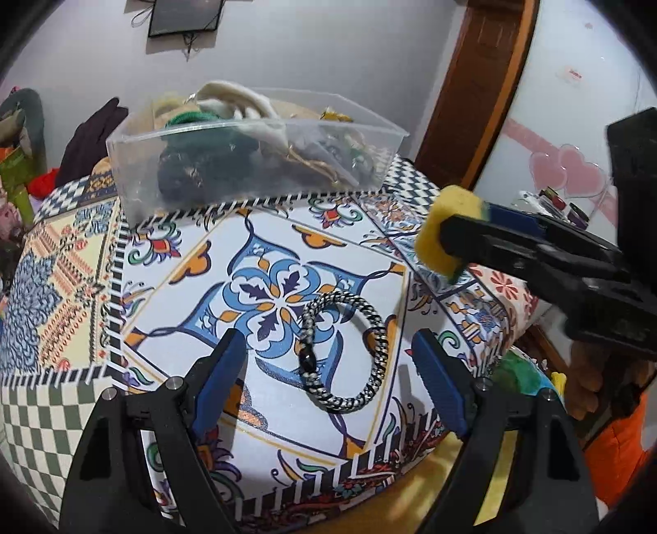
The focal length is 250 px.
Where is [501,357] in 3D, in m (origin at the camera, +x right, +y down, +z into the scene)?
(0.153, 0.082, 0.175)

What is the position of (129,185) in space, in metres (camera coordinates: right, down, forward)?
(-0.145, -0.058, 0.134)

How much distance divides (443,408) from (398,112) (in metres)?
2.350

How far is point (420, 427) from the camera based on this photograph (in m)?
0.108

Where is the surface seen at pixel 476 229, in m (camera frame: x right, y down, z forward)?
(0.062, -0.015, 0.092)

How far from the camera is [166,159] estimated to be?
0.454 ft

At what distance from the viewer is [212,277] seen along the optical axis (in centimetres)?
14.7

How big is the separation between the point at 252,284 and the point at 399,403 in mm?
110

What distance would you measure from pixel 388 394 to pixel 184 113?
23.2 cm

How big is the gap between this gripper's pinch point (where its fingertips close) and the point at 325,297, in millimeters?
22

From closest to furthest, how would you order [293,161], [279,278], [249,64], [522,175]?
[279,278]
[293,161]
[522,175]
[249,64]

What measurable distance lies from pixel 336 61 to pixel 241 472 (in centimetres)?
193.7

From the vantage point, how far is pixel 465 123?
1.663 m

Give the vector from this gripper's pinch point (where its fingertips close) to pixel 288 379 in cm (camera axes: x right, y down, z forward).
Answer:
(-2.0, 2.2, -1.5)

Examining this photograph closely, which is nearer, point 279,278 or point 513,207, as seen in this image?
point 279,278

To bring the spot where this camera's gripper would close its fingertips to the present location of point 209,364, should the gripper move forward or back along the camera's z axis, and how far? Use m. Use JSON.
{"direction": "back", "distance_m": 0.049}

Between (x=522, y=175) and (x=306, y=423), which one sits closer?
(x=306, y=423)

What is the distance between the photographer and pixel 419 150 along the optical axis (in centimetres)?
221.4

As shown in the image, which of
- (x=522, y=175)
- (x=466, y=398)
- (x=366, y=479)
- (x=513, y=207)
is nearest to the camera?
(x=466, y=398)

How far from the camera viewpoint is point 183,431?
49mm

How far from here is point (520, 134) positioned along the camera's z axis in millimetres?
883

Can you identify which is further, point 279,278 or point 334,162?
point 334,162

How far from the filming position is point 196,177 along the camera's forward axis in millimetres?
163

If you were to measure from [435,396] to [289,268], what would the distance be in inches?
4.61

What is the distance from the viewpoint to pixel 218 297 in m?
0.139

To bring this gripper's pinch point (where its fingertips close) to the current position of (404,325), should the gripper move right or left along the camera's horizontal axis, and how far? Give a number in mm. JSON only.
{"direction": "right", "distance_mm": 48}

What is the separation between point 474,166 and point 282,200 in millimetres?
1368
